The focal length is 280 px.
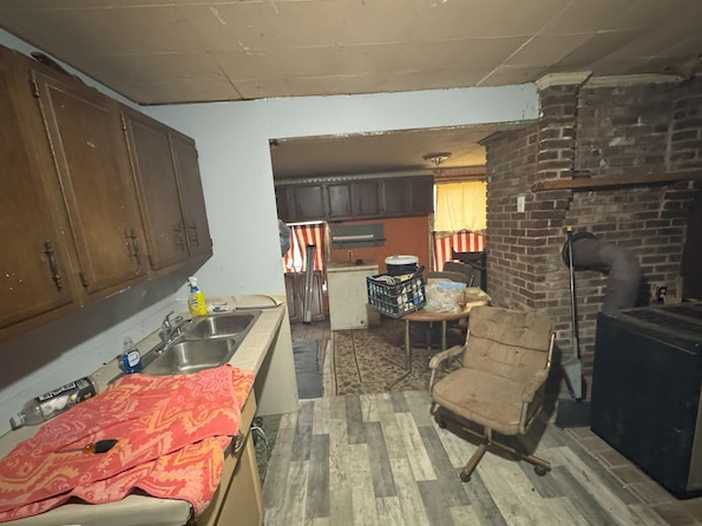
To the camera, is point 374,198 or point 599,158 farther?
point 374,198

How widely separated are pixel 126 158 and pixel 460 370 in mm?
2482

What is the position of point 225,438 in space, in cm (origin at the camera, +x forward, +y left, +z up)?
(96, 44, -61)

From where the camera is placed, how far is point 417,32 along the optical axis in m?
1.37

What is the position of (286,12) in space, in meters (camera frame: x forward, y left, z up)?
(1.18, 0.27, 1.04)

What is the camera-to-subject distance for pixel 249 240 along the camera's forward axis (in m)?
2.25

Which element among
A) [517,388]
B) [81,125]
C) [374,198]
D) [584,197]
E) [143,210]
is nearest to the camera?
[81,125]

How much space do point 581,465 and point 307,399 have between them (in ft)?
6.81

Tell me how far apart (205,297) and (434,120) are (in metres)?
2.29

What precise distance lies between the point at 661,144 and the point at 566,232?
0.93m

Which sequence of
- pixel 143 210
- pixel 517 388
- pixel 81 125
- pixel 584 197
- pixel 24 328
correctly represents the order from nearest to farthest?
pixel 24 328
pixel 81 125
pixel 143 210
pixel 517 388
pixel 584 197

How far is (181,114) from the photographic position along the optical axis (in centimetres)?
206

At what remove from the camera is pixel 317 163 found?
149 inches

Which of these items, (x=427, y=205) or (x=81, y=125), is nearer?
(x=81, y=125)

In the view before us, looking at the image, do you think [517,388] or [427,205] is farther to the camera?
[427,205]

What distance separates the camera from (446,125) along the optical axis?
213 centimetres

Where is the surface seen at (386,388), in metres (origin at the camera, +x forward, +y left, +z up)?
(2.74, -0.35, -1.24)

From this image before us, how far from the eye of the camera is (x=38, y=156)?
95cm

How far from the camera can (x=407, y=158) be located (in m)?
3.87

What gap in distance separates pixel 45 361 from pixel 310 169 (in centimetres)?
356

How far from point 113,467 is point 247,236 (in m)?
1.66

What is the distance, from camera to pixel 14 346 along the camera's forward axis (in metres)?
1.08

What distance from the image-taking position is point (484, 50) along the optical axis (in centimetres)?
157
